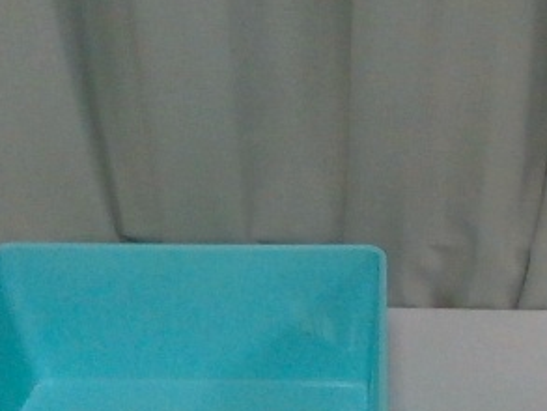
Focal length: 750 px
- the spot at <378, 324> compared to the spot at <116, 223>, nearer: the spot at <378, 324>
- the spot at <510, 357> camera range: 50.5 cm
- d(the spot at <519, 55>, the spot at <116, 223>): 30.2 cm
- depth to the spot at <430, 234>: 52.3 cm
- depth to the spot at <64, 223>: 55.6 cm
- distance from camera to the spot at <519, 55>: 44.7 cm
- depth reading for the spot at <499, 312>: 55.5 cm
